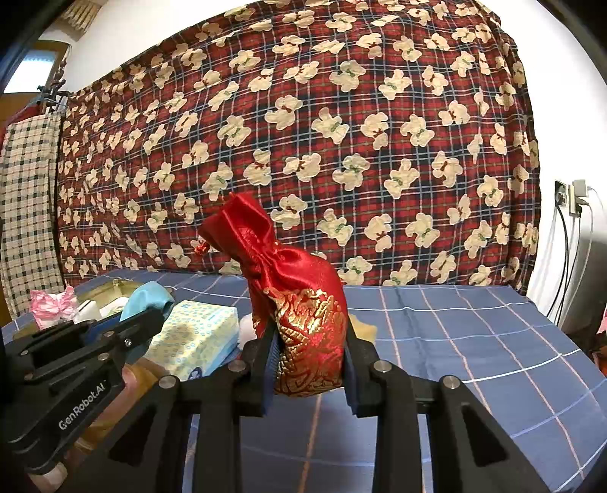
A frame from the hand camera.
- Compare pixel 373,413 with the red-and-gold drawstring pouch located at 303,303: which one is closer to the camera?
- Pixel 373,413, it seems.
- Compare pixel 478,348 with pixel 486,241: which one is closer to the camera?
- Pixel 478,348, it seems.
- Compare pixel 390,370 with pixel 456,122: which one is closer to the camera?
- Pixel 390,370, it seems.
